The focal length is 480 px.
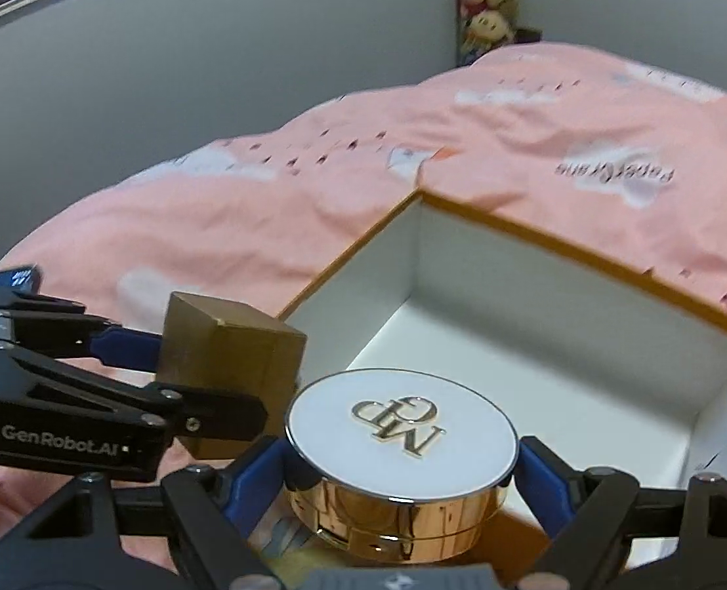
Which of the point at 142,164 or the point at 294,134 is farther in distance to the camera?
the point at 142,164

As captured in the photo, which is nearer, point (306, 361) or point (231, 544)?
point (231, 544)

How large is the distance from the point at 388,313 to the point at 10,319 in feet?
1.09

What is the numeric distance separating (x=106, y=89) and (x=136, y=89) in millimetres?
94

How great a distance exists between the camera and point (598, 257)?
0.33 metres

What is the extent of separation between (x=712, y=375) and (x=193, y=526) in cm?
39.8

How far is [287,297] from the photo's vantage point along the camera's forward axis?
0.42 meters

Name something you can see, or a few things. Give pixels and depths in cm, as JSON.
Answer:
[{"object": "round compact", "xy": [399, 445], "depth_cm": 12.3}]

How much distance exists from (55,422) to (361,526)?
0.08 meters

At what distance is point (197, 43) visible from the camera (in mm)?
1302

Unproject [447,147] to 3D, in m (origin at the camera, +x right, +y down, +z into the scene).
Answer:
(0.111, -0.202, 0.646)

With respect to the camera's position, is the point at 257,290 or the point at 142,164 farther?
the point at 142,164

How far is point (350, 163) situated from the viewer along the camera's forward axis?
1.990 ft

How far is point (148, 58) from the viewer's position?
1.21 meters

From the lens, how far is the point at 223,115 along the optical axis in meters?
1.49

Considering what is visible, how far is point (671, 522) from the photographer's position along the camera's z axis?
0.07 meters

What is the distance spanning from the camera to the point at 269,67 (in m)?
1.52

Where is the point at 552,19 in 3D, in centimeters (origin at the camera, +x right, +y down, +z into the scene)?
(81.2, -125.6, 184.5)
